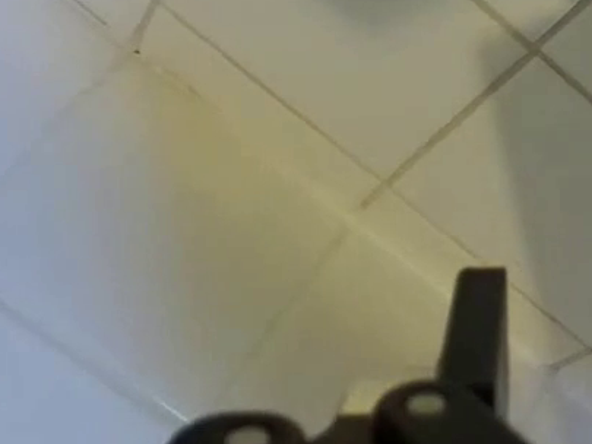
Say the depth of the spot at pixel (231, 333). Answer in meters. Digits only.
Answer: 0.438
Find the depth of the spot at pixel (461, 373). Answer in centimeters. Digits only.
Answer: 12.8
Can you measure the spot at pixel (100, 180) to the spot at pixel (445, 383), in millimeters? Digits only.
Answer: 329
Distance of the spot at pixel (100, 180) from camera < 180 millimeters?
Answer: no
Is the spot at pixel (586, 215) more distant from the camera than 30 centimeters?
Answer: yes
